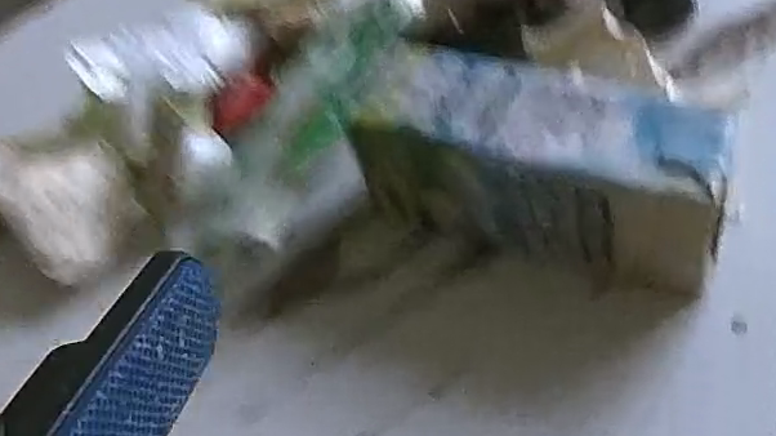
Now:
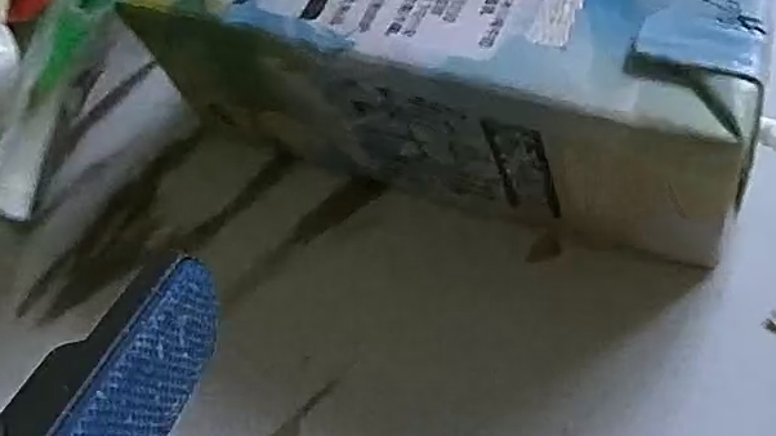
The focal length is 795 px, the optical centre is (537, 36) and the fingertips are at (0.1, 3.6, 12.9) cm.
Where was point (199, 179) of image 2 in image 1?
[369, 241]
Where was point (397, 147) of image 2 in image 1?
[517, 218]
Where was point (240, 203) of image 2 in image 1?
[400, 255]
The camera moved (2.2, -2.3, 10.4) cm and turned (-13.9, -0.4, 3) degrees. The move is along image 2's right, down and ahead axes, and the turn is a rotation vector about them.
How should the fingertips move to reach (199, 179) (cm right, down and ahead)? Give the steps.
Match in image 1: (369, 241)
Lens distortion: too large to triangulate
Depth by eye ≈ 16.1 cm
Right of the camera ≈ -7.4 cm
Down from the camera ≈ 3.1 cm
From the fingertips = (right, down, depth) - fingertips = (-7.4, 3.1, 16.1) - (0.1, 3.6, 12.9) = (-7.5, -0.5, 3.2) cm
Between the fingers? no
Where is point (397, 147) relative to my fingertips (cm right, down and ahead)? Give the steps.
Match in image 1: (517, 218)
Lens distortion: small
Corrected for the turn = (517, 218) rotated by (13.9, 0.4, -3) degrees = (527, 23)
Shift in x = 527 - 397 = 130 px
Pixels from centre = 527 - 537 = -10 px
Depth = (focal length * move right - pixels from centre * move ahead) / shift = (795 * 2.2 - (-10) * 10.4) / 130 = (1749 - (-104)) / 130 = 1853 / 130 = 14.3 cm
Right of the camera = (x - centre x) * depth / focal length = (397 - 537) * 14.3 / 795 = -2.5 cm
Down from the camera = (y - centre y) * depth / focal length = (147 - 36) * 14.3 / 795 = 2.0 cm
From the fingertips = (right, down, depth) - fingertips = (-2.5, 2.0, 14.3) - (0.1, 3.6, 12.9) = (-2.6, -1.6, 1.4) cm
Between the fingers? no
